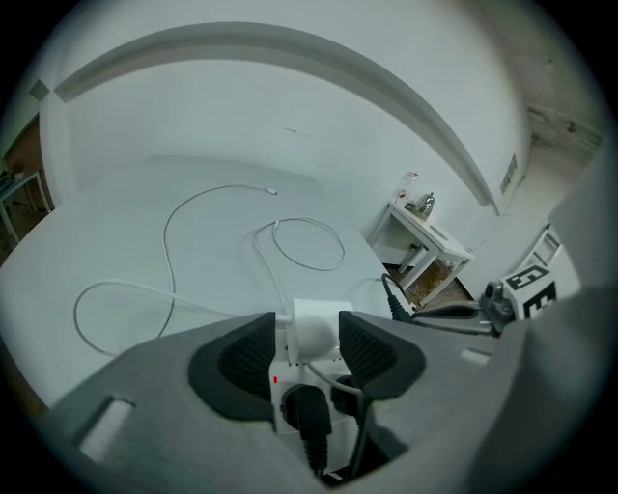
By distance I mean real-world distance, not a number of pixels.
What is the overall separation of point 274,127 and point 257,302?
0.907 m

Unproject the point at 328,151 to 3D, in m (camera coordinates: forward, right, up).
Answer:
(0.813, 0.123, 0.578)

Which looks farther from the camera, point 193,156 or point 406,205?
point 406,205

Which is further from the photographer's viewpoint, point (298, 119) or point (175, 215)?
point (298, 119)

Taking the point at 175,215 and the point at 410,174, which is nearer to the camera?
the point at 175,215

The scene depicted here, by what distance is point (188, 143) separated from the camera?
620 millimetres

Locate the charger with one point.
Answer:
(315, 323)

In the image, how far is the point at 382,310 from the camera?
0.221 meters

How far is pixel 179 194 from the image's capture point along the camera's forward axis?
302 mm

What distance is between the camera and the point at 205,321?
13.4cm

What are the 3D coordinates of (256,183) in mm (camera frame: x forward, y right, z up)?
(497, -193, 225)

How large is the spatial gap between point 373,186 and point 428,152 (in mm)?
571

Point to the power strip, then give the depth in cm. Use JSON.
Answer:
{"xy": [291, 371], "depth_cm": 11.9}

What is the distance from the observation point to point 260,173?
63.1 cm

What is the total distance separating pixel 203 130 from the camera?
23.71 inches

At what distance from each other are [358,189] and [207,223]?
1.002 metres

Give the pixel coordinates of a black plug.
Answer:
(306,410)

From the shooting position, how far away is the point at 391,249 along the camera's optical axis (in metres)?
1.468

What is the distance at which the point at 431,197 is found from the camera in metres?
0.956
